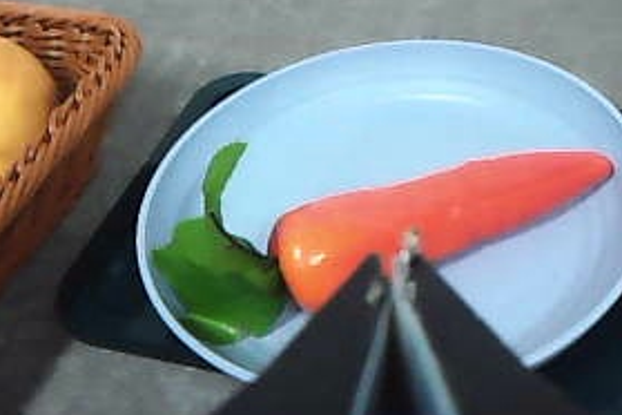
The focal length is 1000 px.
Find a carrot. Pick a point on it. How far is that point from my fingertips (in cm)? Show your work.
Where the fingertips would meet: at (400, 327), depth ≈ 12.3 cm
Carrot: at (460, 206), depth ≈ 37.0 cm
Forward = object depth - fingertip depth = 37.0 - 12.3 = 24.7 cm
Right of the fingertips ≈ 2.4 cm
Down from the fingertips ≈ 1.5 cm
Total distance = √(forward² + right² + down²) = √(24.7² + 2.4² + 1.5²) = 24.9 cm
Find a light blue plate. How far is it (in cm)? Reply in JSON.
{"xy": [397, 110], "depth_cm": 45.3}
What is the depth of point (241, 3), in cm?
56.2
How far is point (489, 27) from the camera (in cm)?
51.6
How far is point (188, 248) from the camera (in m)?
0.325
